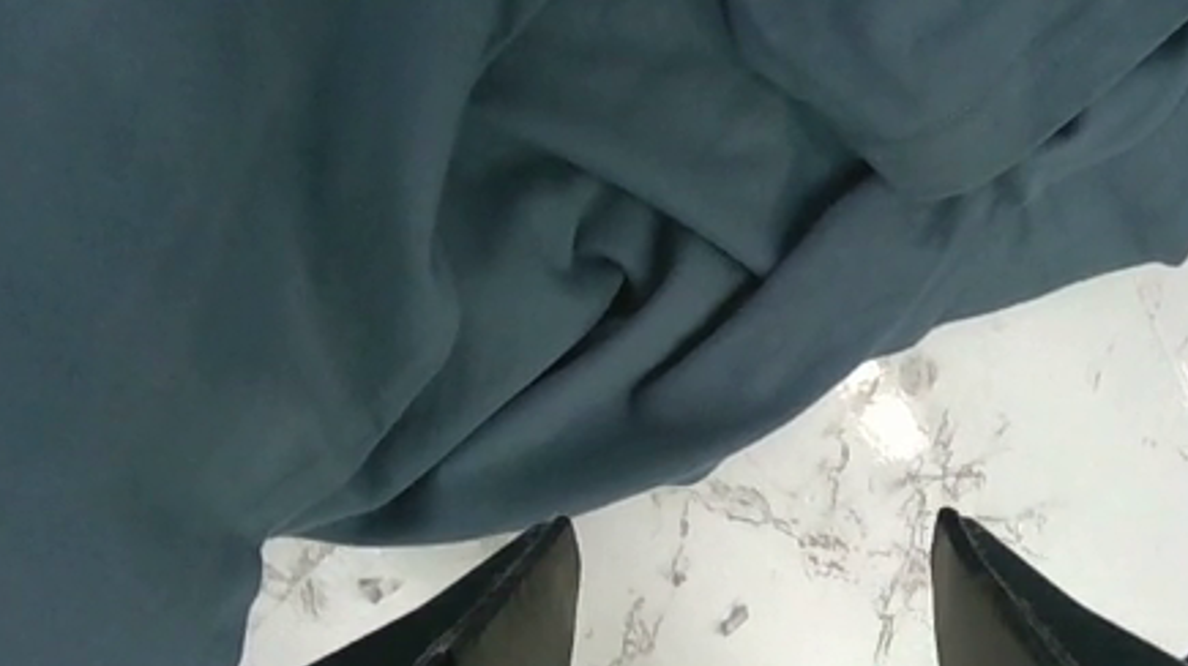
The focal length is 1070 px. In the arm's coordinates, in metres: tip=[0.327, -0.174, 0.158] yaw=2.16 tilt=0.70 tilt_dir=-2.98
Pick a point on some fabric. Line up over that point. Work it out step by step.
Fabric: at (405, 143)
Going straight down, the gripper lands at: (581, 358)
Gap right in the picture ≈ -0.038 m
Gap up in the picture ≈ 0.053 m
Picture right, in the arm's axes = (cos(yaw), sin(yaw)) = (cos(2.16), sin(2.16)) = (-0.556, 0.831)
Picture up, in the arm's axes = (-sin(yaw), cos(yaw)) = (-0.831, -0.556)
Move = gap right × picture right + gap up × picture up = -0.038 × (-0.556, 0.831) + 0.053 × (-0.831, -0.556) = (-0.023, -0.061) m
Target = tip + move = (0.327, -0.174) + (-0.023, -0.061) = (0.304, -0.235) m
Length of the move = √((-0.023)² + (-0.061)²) = 0.065 m
Lined up before moving (within 0.02 m)? 0.065 ≥ 0.02, so no
